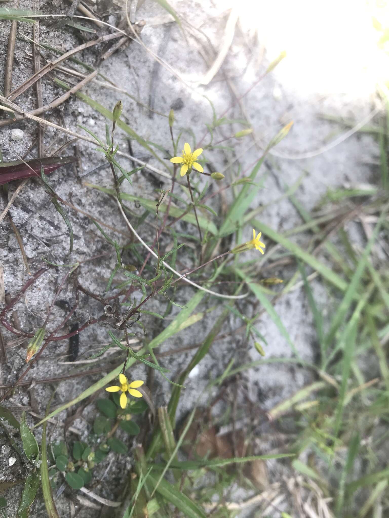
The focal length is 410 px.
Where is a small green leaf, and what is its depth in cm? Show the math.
Pixel: (28, 440)
Endpoints: (23, 411), (34, 460)
Size in pixels = √((34 - 23)² + (460 - 411)²) = 50 px
True size ≈ 1.6 cm
Distance = focal length · true size / size in pixels = 410 · 1.6 / 50 = 13.1 cm
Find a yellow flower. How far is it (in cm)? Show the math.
Pixel: (126, 389)
Endpoints: (107, 391), (141, 385)
Size in pixels = √((141 - 107)² + (391 - 385)²) = 35 px
True size ≈ 1.1 cm
Distance = focal length · true size / size in pixels = 410 · 1.1 / 35 = 12.9 cm
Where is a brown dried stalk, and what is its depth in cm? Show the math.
Pixel: (58, 61)
Endpoints: (6, 96), (117, 32)
Size in pixels = √((117 - 6)² + (96 - 32)²) = 128 px
True size ≈ 4.5 cm
Distance = focal length · true size / size in pixels = 410 · 4.5 / 128 = 14.4 cm
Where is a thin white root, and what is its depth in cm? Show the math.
Pixel: (170, 266)
Endpoints: (116, 200), (244, 298)
Size in pixels = √((244 - 116)² + (298 - 200)²) = 161 px
True size ≈ 5.7 cm
Distance = focal length · true size / size in pixels = 410 · 5.7 / 161 = 14.5 cm
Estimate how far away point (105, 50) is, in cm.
15.4
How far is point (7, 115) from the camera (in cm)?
13.6
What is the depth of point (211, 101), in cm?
17.2
